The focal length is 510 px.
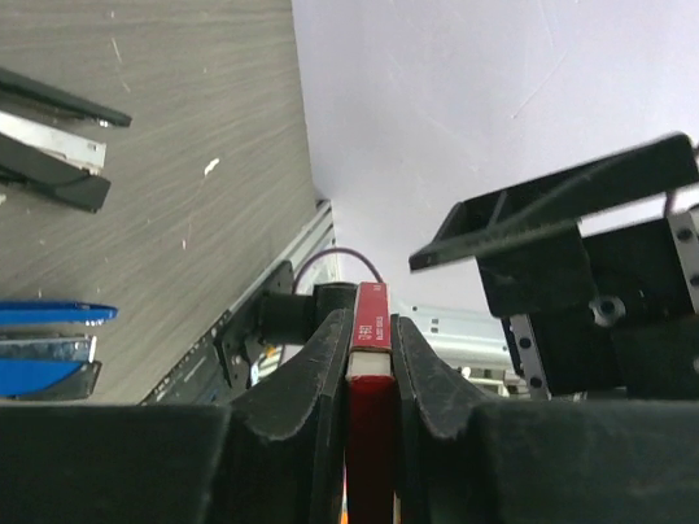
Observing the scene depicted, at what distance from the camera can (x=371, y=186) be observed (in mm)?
847

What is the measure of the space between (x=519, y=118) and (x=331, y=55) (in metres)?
0.296

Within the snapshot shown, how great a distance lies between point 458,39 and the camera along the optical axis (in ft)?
2.336

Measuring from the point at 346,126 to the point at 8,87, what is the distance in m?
0.578

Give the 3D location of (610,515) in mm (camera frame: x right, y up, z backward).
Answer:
(16, -15, -30)

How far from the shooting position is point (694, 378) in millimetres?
205

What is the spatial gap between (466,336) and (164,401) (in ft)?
1.047

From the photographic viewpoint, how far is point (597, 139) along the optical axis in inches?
28.89

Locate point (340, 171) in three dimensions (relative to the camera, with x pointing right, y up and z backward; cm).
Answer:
(-1.4, 15.0, -84.7)

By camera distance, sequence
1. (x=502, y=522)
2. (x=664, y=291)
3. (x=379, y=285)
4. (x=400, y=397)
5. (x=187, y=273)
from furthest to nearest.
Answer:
(x=187, y=273) > (x=664, y=291) > (x=379, y=285) > (x=400, y=397) > (x=502, y=522)

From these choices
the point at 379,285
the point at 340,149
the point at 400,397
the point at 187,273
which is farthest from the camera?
the point at 340,149

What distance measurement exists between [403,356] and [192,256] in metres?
0.423

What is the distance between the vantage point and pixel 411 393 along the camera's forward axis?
85 millimetres

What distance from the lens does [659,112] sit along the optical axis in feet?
2.285

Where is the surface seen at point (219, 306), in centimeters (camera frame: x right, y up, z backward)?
(-13.7, -4.7, -54.6)

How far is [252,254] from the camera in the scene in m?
0.615

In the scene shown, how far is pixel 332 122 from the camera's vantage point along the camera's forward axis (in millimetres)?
808

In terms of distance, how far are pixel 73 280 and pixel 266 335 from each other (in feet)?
0.913

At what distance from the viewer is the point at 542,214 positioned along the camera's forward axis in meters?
0.194

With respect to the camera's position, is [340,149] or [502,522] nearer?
[502,522]

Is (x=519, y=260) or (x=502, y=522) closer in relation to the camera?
(x=502, y=522)

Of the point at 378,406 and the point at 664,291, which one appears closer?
the point at 378,406

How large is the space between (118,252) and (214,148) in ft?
0.562
